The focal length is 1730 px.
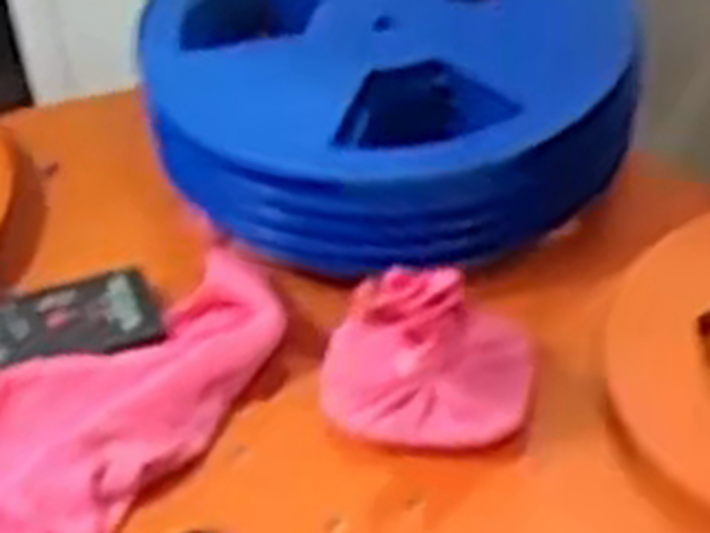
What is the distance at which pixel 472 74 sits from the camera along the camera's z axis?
107.0cm

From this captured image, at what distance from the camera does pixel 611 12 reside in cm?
110.8

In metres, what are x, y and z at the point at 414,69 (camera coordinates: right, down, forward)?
(0.037, -0.122, 1.074)

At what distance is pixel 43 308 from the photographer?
41.31 inches

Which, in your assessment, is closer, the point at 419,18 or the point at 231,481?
the point at 231,481

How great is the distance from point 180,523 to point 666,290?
1.035 ft

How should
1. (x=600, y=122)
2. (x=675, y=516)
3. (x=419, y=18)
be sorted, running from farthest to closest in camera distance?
(x=419, y=18), (x=600, y=122), (x=675, y=516)

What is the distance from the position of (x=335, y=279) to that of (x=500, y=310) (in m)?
0.107

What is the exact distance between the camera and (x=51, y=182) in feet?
3.911

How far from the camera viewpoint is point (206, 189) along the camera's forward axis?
105.1cm

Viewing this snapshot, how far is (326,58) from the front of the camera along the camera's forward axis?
110.4cm

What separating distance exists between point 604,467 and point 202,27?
0.394m

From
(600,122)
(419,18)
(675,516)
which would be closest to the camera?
(675,516)

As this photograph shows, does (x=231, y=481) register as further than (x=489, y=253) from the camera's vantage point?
No

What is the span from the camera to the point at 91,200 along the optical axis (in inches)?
46.78

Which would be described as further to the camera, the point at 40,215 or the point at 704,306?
the point at 40,215

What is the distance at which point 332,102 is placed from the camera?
3.513 feet

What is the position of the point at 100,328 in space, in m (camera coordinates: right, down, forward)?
(-0.150, 0.037, 1.039)

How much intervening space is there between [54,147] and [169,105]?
147 millimetres

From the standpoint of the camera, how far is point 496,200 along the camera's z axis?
104.0 centimetres

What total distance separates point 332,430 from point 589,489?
0.149 metres

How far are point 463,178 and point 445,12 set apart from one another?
0.151 metres

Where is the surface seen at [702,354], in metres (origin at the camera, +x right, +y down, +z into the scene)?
(0.201, 0.051, 0.995)
